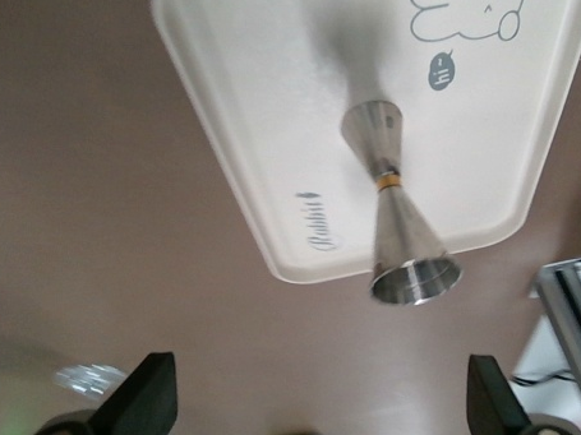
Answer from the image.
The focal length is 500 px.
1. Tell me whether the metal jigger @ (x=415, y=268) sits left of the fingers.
No
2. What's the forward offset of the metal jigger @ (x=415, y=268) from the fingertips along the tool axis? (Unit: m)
I'd say 0.083 metres.
